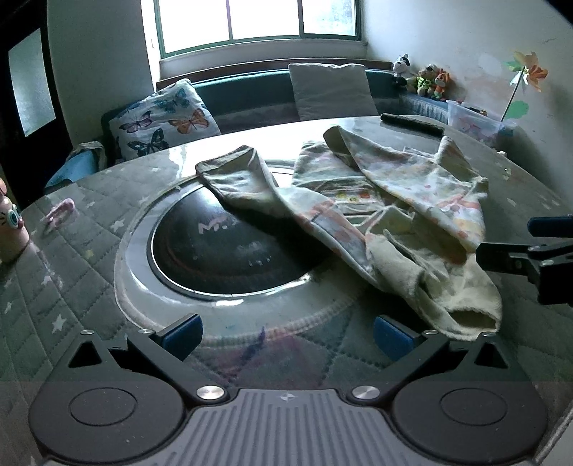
<question>depth from camera for the spot at pixel 414,313
Use cm.</question>
<answer>19.4 cm</answer>
<question>What depth would a depth sensor at the camera report for the spot at pixel 231,58 (cm)?</question>
<answer>196.3 cm</answer>
<question>please estimate depth for the spot at pixel 399,85
Use cm.</question>
<answer>175.1 cm</answer>
<question>I'd like to know the distance between the spot at pixel 231,58 and the spot at pixel 414,313. Use cm.</question>
<answer>263.4 cm</answer>
<question>In this picture, how far from the camera is the spot at pixel 111,97 (cm)?</question>
<answer>137.6 cm</answer>
<question>Which of the two, the spot at pixel 458,145 or the spot at pixel 215,360, is further from the camera?</question>
<answer>the spot at pixel 458,145</answer>
